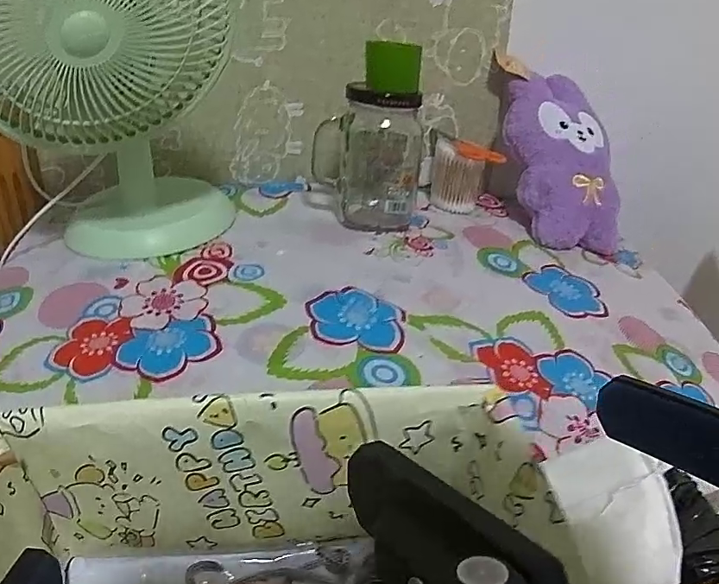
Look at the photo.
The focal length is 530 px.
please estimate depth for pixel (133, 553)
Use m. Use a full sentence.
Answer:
In this image, the depth of pixel (133, 553) is roughly 0.191 meters.
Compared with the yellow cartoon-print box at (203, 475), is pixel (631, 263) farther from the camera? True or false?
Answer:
true
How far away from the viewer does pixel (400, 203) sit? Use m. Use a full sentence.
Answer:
The estimated depth of pixel (400, 203) from the camera is 0.513 meters.
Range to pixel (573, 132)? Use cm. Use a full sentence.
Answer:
Seen from the camera, pixel (573, 132) lies at a depth of 55.5 centimeters.
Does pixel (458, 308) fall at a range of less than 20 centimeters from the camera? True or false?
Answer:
false
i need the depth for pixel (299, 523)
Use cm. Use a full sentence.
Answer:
The z-distance from the camera to pixel (299, 523) is 19.9 centimeters.
